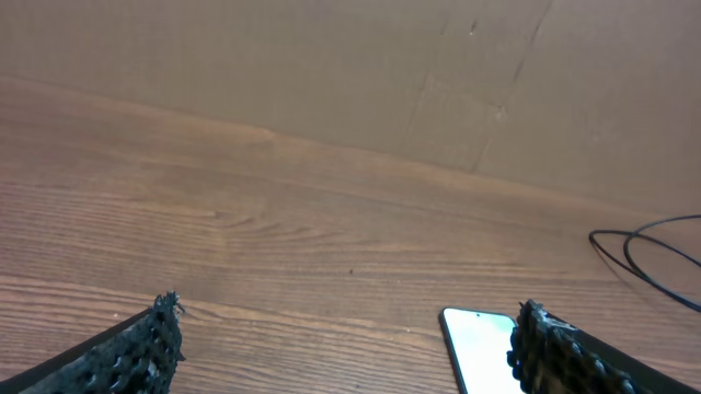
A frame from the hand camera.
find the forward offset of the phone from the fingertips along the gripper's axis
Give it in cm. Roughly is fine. 17cm
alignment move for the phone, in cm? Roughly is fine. right by 12cm, down by 18cm
